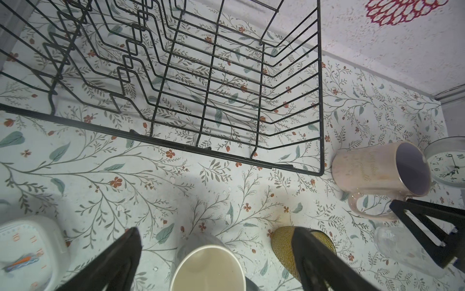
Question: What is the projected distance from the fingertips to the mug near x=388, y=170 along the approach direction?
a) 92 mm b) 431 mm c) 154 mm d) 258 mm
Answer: c) 154 mm

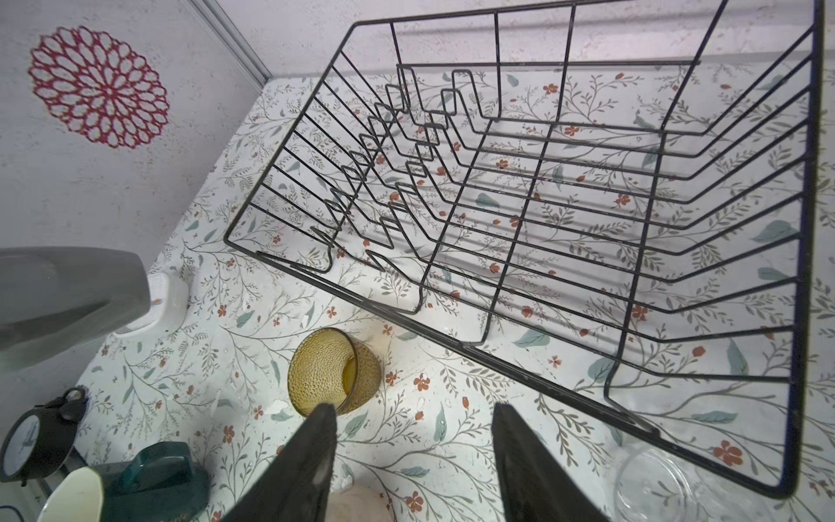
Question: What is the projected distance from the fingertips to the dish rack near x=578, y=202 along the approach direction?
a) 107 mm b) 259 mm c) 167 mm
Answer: b) 259 mm

